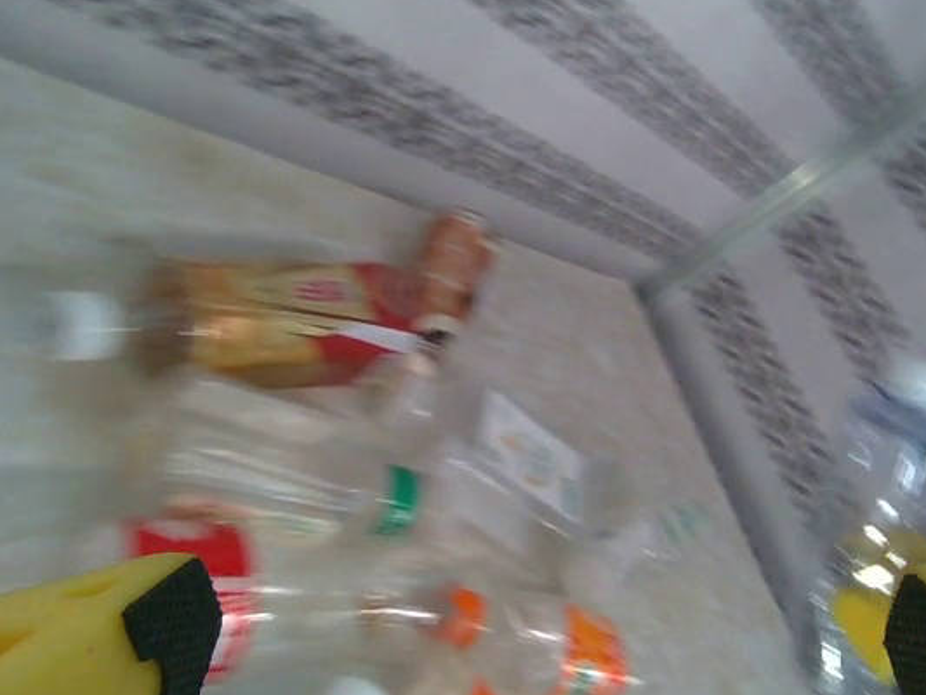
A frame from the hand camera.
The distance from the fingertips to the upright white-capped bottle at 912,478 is twenty-six centimetres.
